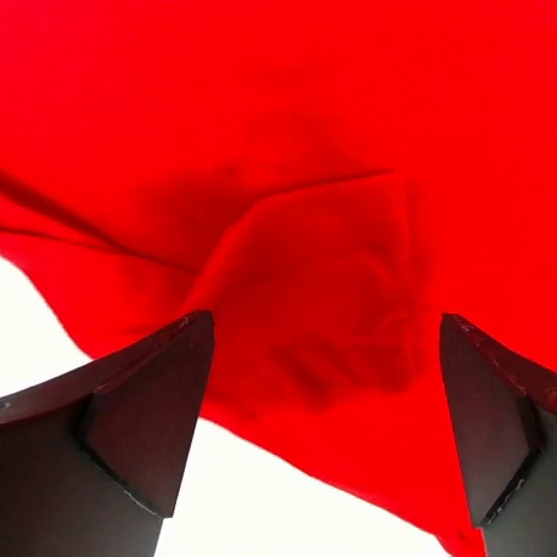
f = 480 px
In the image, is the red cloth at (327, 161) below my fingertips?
No.
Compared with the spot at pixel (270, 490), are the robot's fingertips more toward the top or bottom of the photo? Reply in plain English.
The robot's fingertips are closer to the top edge than the spot at pixel (270, 490).
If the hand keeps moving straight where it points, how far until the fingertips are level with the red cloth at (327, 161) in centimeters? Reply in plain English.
About 4.5 cm.
